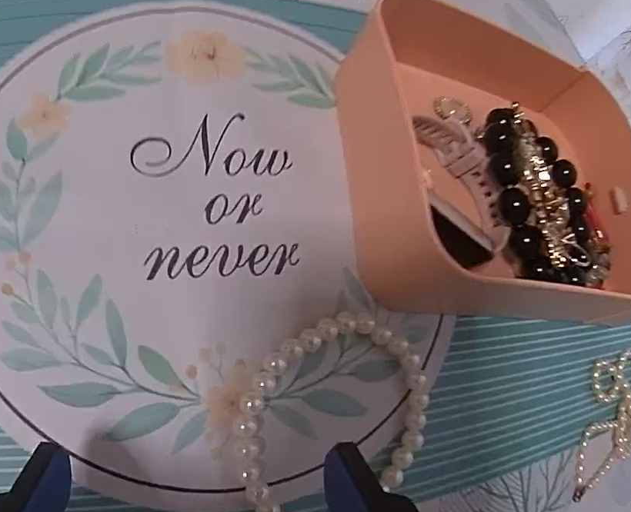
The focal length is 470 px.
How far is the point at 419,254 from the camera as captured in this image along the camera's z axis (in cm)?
14.1

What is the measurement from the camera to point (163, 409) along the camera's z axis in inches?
5.20

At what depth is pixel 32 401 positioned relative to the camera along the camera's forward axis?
0.117 meters

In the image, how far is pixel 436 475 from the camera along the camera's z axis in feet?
0.532

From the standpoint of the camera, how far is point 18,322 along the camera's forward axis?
123mm

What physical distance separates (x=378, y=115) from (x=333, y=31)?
0.084 meters

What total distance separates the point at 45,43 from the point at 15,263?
0.098 metres

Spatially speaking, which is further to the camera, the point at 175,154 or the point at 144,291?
the point at 175,154

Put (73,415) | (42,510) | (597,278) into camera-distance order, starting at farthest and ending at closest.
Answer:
(597,278) → (73,415) → (42,510)

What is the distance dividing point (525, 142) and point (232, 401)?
173mm

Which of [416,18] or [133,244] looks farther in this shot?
[416,18]

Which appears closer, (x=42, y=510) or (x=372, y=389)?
(x=42, y=510)

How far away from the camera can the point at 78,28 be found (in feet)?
0.544

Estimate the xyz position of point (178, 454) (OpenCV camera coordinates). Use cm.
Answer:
(-4.0, 6.0, 12.9)

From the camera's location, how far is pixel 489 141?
7.57 inches

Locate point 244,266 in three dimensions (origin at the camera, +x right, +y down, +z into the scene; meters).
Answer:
(-0.024, 0.003, 0.158)

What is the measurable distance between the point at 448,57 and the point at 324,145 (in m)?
0.093

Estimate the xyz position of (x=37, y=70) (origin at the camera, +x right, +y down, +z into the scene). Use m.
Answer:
(-0.103, -0.078, 0.153)

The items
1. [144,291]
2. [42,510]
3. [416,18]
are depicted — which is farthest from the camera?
[416,18]

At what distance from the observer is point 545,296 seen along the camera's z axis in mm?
160

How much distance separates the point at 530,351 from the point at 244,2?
0.679 feet

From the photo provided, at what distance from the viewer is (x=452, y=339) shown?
18.3 cm

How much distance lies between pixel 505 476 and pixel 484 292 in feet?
0.283
